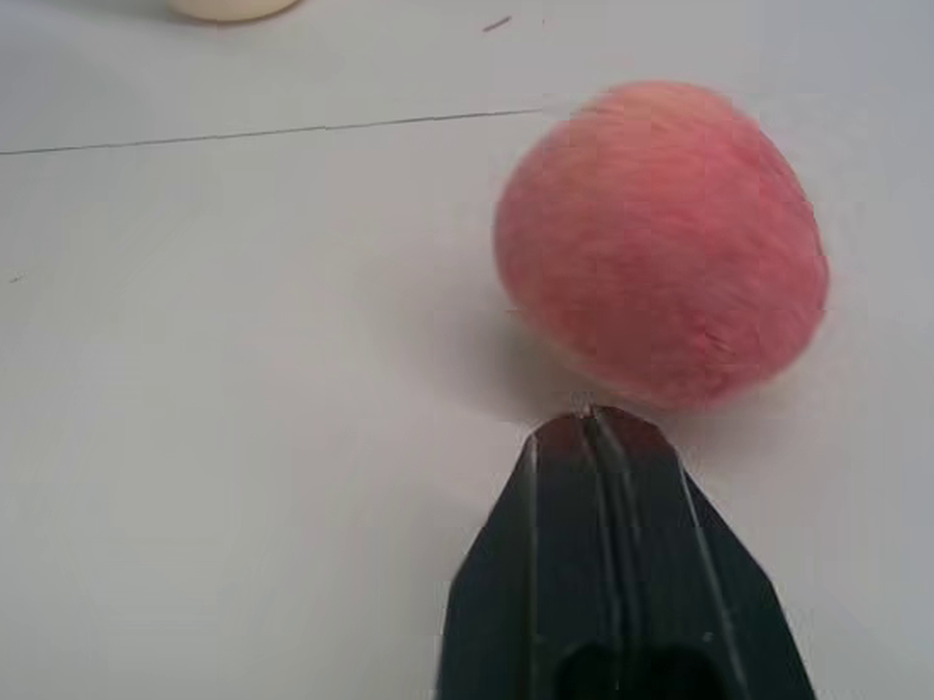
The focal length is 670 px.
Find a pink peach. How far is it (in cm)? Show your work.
Pixel: (661, 239)
Opposite edges: (560, 125), (770, 378)
Size in the image = sqrt((770 - 560)^2 + (378 - 125)^2) = 329 px
Real size: about 6.1 cm
Depth = focal length * real size / size in the image = 670 * 6.1 / 329 = 12.4 cm
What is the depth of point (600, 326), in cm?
12.3
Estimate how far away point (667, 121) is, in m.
0.12
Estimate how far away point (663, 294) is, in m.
0.12
